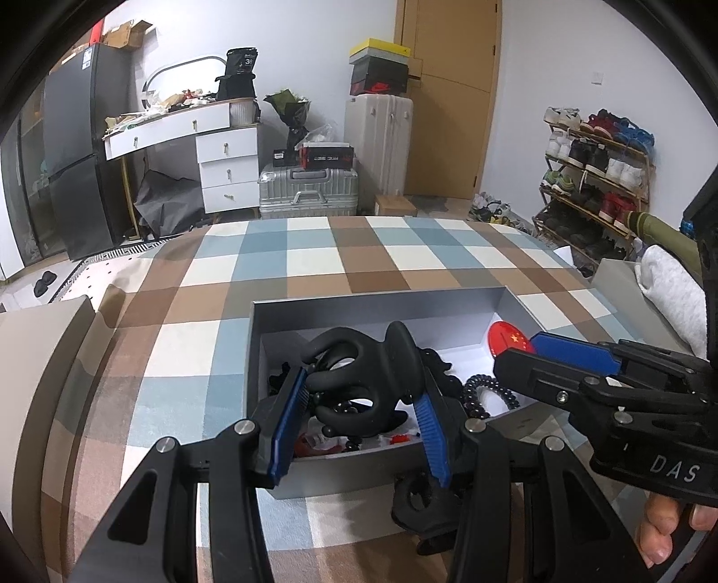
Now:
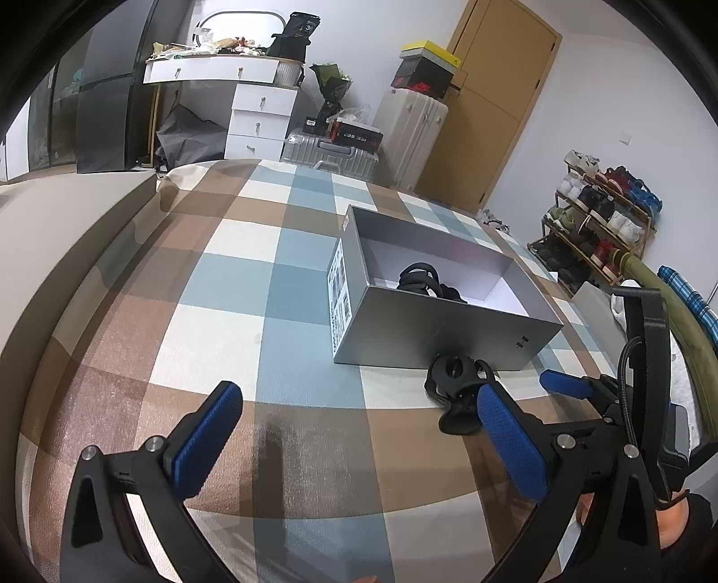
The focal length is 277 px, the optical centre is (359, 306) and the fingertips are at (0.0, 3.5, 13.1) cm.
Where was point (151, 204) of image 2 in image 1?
[93, 330]
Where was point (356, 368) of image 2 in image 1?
[302, 502]
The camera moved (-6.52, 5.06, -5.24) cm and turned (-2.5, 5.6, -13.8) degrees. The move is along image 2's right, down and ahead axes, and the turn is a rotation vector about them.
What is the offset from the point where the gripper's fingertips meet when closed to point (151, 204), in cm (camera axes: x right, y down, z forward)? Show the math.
Same point in image 1: (93, 330)
Lens distortion: too large to triangulate
Depth by eye ≈ 19.4 cm
Right of the camera ≈ -19.7 cm
Down from the camera ≈ -9.7 cm
From the fingertips = (right, down, depth) − fingertips = (-19.7, -9.7, 19.4) − (0.0, 3.5, 13.1) = (-19.7, -13.2, 6.3) cm
Between the fingers? no
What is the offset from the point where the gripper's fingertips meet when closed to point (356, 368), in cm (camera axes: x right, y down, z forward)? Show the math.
Same point in image 1: (302, 502)
Lens distortion: too large to triangulate
Depth by eye ≈ 17.4 cm
Right of the camera = (x − centre x) × depth / focal length = (356 − 359) × 17.4 / 277 = -0.2 cm
Down from the camera = (y − centre y) × depth / focal length = (368 − 306) × 17.4 / 277 = 3.9 cm
From the fingertips = (right, down, depth) − fingertips = (-0.2, 3.9, 17.4) − (0.0, 3.5, 13.1) = (-0.2, 0.4, 4.3) cm
Between the fingers? no
